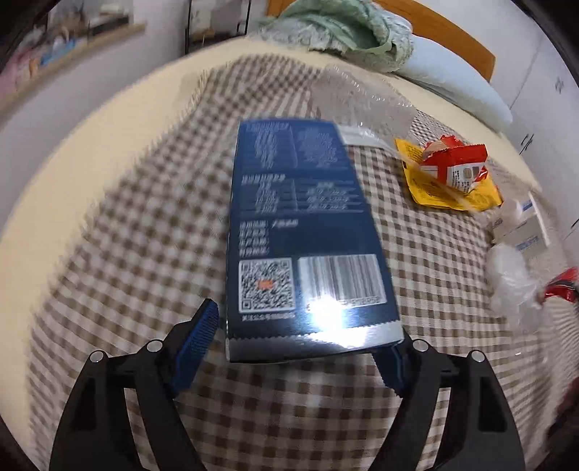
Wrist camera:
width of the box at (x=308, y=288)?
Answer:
~0.064 m
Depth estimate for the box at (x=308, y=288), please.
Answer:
~0.080 m
